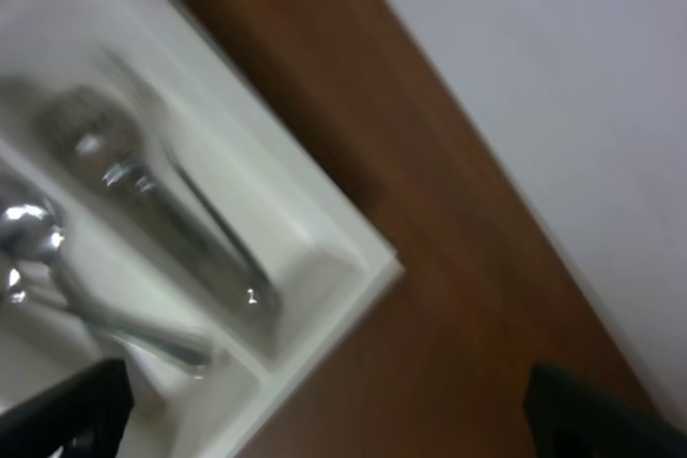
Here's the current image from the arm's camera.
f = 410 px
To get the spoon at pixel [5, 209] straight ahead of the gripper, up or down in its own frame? down
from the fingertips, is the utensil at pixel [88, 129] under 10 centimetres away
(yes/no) no
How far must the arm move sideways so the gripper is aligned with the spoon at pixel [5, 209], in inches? 7.6 inches to the left
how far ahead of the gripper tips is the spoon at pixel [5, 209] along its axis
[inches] around 6.1 inches
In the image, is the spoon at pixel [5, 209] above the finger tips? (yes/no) yes
